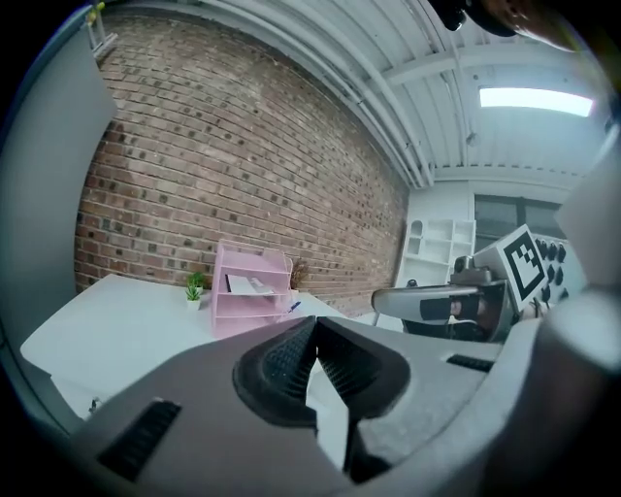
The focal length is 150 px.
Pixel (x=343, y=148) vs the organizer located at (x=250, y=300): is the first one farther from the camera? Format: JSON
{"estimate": true}
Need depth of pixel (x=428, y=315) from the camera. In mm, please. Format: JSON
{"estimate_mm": 101}
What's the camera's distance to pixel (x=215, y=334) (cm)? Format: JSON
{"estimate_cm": 37}
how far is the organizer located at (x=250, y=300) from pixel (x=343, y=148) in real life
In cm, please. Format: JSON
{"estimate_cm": 134}
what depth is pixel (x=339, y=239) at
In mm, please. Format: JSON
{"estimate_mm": 1250}
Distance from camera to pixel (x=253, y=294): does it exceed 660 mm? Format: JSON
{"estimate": false}
